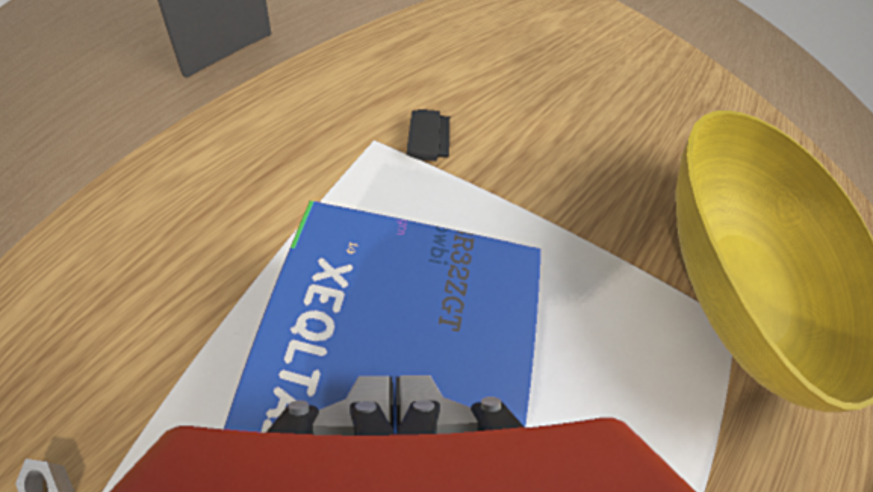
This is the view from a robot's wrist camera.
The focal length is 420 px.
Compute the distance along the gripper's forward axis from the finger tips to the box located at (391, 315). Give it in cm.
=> About 2.2 centimetres along the axis.
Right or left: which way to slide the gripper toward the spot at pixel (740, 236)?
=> Right, as far as I can tell.
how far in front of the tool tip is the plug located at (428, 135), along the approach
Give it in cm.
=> 13.3 centimetres ahead.
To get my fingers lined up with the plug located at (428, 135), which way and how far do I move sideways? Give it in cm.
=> Estimate: 2.1 centimetres right.
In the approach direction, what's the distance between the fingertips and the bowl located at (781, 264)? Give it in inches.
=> 3.5 inches in the pointing direction.
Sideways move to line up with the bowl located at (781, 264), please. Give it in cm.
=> Close to 26.4 centimetres right.
